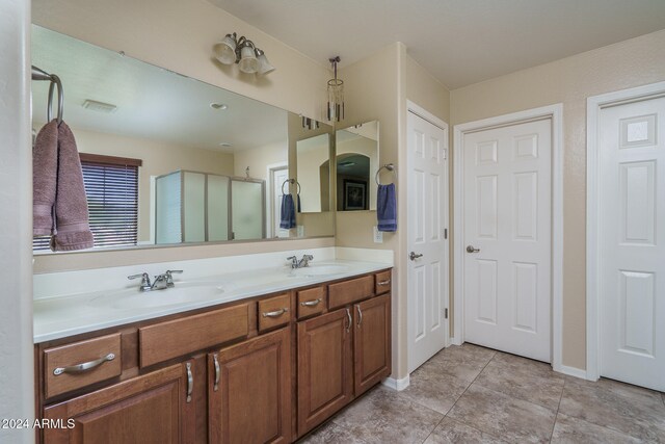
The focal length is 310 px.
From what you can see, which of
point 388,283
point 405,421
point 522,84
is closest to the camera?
point 405,421

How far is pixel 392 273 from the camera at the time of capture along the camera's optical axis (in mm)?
2180

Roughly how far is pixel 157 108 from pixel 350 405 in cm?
207

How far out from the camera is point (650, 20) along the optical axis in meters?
1.91

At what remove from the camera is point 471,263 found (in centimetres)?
290

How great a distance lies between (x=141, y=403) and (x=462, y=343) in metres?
2.74

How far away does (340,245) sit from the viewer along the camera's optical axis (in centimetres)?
252

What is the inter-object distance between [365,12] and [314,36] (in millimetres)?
393

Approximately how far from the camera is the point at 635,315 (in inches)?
86.1

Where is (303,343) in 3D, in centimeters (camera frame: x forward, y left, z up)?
(156, 15, -62)

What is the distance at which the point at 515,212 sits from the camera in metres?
2.65

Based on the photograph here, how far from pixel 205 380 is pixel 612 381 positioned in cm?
281

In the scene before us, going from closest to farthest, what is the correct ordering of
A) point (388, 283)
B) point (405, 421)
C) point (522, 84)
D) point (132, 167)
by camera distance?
point (132, 167) < point (405, 421) < point (388, 283) < point (522, 84)

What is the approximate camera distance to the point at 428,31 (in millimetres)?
2031

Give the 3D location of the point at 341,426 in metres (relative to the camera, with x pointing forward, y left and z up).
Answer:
(1.76, -0.05, -1.18)

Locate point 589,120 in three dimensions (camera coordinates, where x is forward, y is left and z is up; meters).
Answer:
(2.25, -1.89, 0.75)

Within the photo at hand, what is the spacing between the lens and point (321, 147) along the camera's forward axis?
2438mm

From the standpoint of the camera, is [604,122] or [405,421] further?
[604,122]

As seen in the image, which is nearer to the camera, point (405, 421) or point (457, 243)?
point (405, 421)

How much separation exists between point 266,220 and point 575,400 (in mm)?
2361

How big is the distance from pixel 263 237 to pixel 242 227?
0.56ft

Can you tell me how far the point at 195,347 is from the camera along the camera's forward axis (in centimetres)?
115

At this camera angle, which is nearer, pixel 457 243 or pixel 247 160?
pixel 247 160
